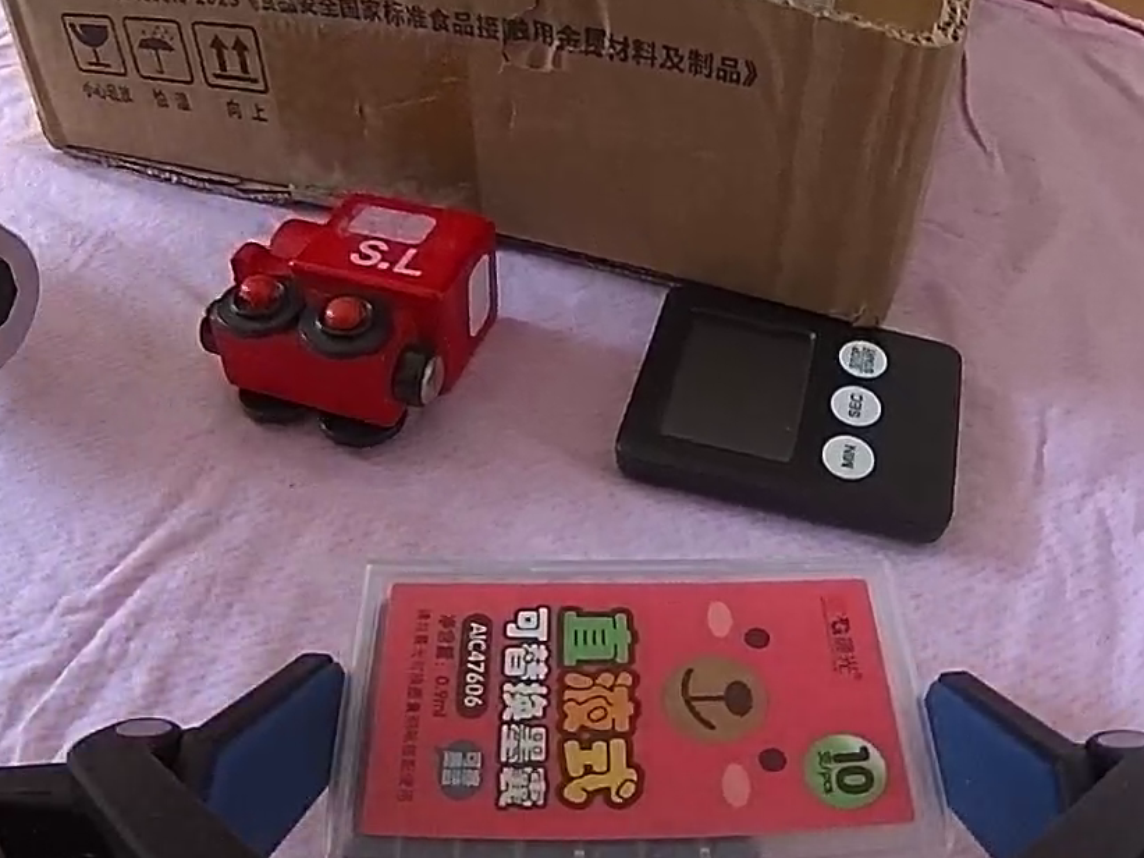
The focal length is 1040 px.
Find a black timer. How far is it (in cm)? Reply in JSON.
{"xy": [770, 408], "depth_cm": 21.4}
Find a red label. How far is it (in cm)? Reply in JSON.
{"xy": [522, 711], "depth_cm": 13.3}
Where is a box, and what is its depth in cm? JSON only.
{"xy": [646, 120], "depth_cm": 20.6}
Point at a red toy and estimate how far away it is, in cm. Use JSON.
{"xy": [352, 321], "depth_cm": 19.3}
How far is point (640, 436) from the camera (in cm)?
20.9
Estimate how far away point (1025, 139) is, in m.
0.300
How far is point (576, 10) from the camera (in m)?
0.192
